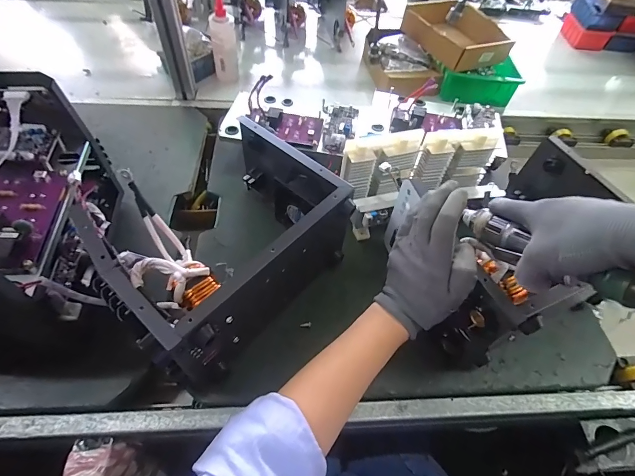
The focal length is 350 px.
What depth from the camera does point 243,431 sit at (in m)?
0.284

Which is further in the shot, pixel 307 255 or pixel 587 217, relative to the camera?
pixel 307 255

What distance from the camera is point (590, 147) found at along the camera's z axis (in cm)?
82.5

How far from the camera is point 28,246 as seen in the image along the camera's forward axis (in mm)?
344

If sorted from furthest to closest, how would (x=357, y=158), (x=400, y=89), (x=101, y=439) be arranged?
(x=400, y=89)
(x=357, y=158)
(x=101, y=439)

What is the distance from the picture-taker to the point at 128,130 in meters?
0.681

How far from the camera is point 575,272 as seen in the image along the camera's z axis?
0.274 m

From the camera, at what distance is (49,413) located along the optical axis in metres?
0.393

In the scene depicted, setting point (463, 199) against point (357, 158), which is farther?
point (357, 158)

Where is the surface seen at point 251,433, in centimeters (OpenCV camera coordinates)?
(-5.4, 15.9, 28.1)

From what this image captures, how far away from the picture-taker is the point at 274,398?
31.0cm

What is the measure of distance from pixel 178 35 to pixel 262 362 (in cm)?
63.1

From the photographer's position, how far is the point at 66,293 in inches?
15.48

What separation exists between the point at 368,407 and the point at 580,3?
1.279 m

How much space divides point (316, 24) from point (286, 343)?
1.030 meters

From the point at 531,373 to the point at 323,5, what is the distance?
106.0 centimetres

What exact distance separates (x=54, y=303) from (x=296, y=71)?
88.8cm

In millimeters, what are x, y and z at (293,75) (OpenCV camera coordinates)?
(-73, -487, 1035)

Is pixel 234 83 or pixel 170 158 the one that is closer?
pixel 170 158

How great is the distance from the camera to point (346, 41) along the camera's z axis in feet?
3.019

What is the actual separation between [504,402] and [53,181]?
2.010 feet

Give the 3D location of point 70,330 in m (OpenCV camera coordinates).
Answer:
(-0.308, 0.115, 0.430)

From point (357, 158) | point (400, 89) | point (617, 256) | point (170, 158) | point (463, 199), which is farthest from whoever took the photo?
point (400, 89)
